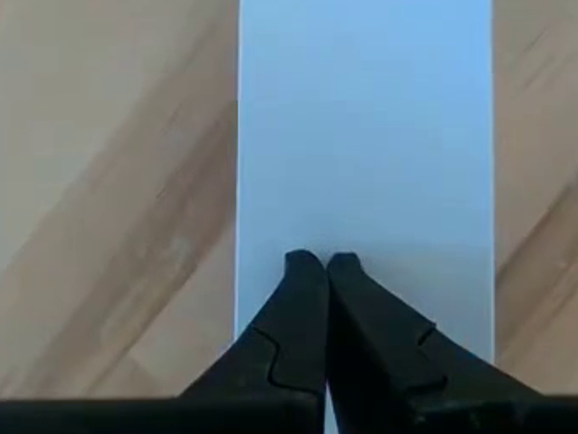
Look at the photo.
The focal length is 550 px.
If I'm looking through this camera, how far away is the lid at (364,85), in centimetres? 10.7 centimetres
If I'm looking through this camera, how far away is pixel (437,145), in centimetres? 10.6 centimetres
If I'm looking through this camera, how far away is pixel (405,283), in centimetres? 10.5 centimetres
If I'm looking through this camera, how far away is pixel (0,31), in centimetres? 15.2 centimetres
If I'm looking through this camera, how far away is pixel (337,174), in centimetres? 10.6 centimetres
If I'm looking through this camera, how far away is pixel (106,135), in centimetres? 15.2 centimetres
